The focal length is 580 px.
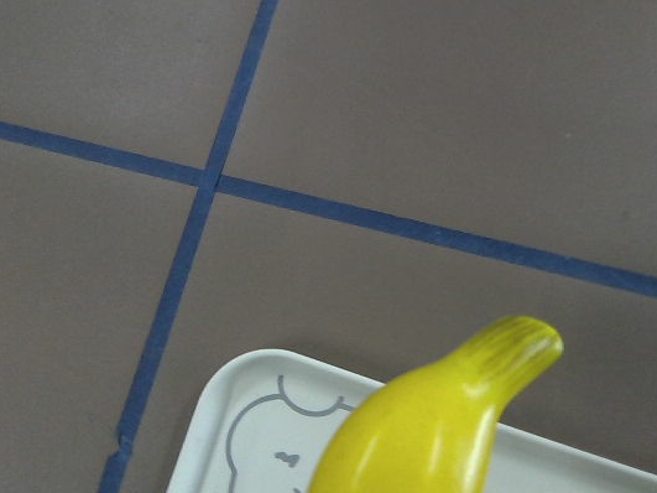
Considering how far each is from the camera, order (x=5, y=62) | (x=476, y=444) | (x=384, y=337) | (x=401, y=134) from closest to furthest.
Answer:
1. (x=476, y=444)
2. (x=384, y=337)
3. (x=401, y=134)
4. (x=5, y=62)

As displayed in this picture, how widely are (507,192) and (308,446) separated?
0.512 ft

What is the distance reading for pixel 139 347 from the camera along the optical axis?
0.28 metres

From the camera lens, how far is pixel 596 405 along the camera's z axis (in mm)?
260

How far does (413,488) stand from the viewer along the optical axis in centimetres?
14.0

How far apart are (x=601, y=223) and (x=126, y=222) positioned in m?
0.24

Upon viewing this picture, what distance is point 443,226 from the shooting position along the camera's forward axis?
287 millimetres

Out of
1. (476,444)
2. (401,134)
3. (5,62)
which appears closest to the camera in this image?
(476,444)

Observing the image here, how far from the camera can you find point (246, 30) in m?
0.32

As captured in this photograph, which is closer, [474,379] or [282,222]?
[474,379]

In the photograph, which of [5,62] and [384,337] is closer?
[384,337]

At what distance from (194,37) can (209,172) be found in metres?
0.08

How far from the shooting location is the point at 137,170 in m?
0.31

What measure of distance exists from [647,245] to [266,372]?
192 mm

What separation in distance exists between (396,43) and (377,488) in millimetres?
243

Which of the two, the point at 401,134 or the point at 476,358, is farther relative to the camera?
the point at 401,134

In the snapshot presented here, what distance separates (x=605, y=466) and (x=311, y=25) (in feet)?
0.87

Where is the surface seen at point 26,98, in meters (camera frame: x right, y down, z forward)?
(-0.171, -0.084, 0.325)

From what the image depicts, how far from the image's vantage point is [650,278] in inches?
10.71

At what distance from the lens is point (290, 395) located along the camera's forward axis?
270 millimetres

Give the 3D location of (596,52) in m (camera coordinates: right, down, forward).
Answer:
(0.142, -0.103, 0.303)

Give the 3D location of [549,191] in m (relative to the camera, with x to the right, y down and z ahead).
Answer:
(0.110, -0.027, 0.287)

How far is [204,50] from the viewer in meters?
0.32
